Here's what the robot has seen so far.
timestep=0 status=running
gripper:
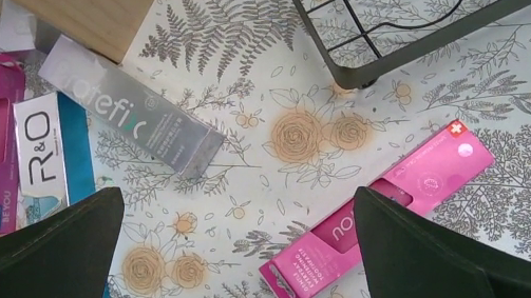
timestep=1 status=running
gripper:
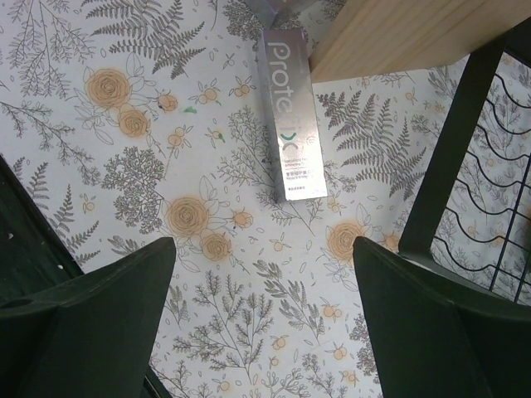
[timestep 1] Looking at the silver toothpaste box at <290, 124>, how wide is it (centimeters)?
4.9 cm

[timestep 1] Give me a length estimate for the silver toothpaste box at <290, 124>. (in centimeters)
16.6 cm

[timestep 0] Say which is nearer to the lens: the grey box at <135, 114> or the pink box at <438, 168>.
the pink box

